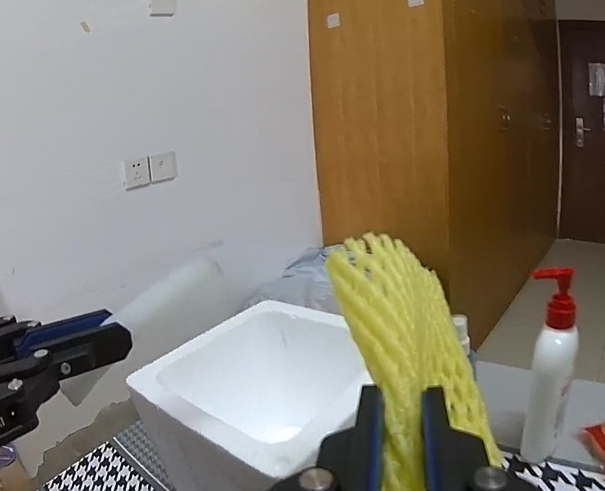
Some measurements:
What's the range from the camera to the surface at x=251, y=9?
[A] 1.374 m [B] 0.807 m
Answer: A
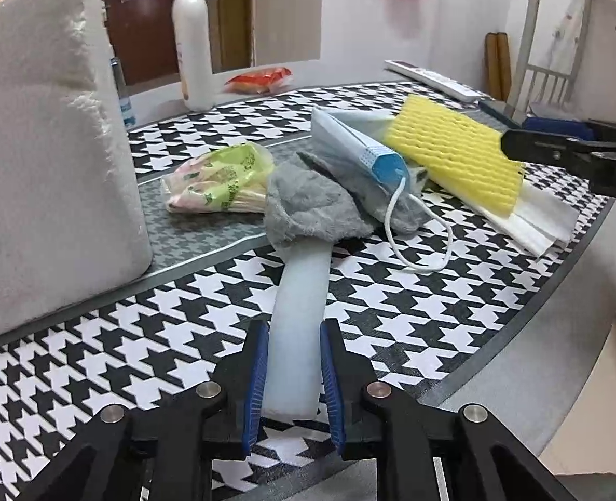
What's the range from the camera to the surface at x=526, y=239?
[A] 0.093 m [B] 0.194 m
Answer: B
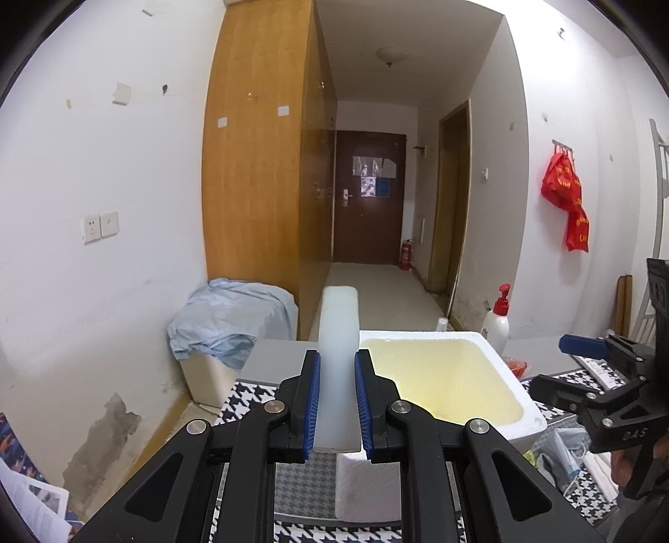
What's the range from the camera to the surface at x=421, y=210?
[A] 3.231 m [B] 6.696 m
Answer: A
